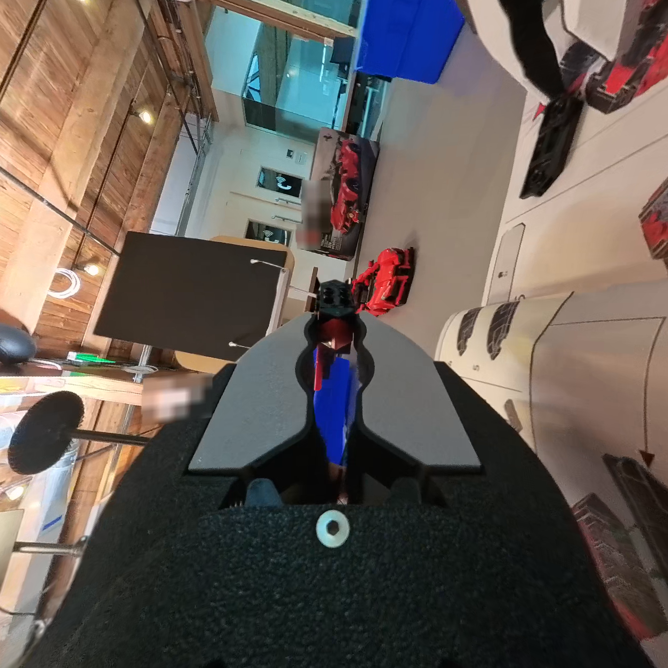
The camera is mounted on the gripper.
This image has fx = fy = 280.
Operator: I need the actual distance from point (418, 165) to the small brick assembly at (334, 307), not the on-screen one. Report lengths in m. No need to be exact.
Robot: 0.31 metres
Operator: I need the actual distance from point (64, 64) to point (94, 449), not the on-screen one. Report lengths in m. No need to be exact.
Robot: 4.44 metres
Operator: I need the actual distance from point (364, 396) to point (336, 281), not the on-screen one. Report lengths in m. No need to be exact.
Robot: 0.08 metres
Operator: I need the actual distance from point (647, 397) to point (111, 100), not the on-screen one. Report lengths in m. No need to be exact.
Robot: 4.57 metres
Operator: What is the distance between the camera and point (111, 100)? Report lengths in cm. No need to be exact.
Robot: 299 centimetres
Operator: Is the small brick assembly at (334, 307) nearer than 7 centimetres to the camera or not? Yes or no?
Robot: no
